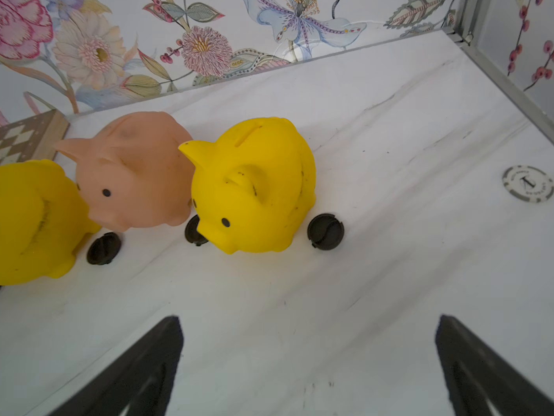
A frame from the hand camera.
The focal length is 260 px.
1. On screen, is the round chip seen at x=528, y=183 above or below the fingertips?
Above.
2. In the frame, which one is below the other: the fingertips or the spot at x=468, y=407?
The spot at x=468, y=407.
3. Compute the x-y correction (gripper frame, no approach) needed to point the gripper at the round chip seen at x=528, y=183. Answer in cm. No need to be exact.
Right: 22 centimetres, down: 3 centimetres.
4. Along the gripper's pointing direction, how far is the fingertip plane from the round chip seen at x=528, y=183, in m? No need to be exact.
Roughly 0.17 metres.
